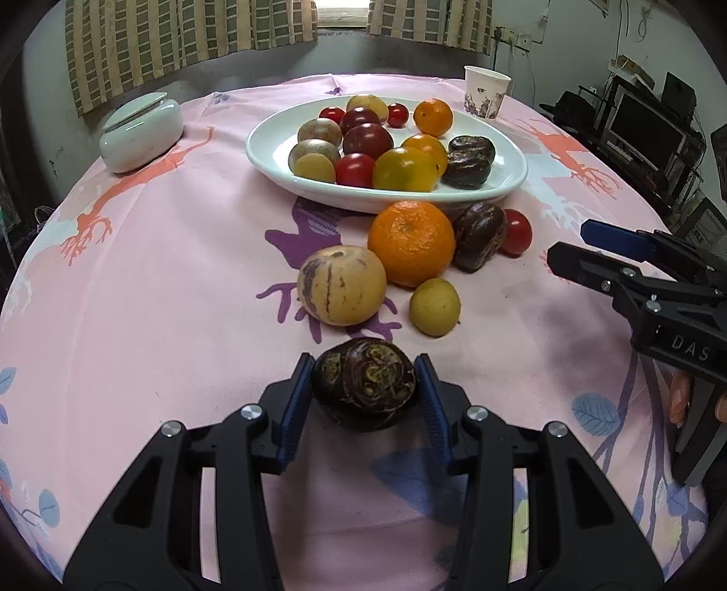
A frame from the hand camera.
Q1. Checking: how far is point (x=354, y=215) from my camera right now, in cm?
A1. Estimated at 19.0 cm.

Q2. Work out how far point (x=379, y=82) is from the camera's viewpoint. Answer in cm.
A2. About 42.5 cm.

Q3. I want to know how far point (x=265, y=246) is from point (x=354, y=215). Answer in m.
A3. It comes to 0.064 m.

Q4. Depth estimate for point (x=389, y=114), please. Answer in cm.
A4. Approximately 27.6 cm.

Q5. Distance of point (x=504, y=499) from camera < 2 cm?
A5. no

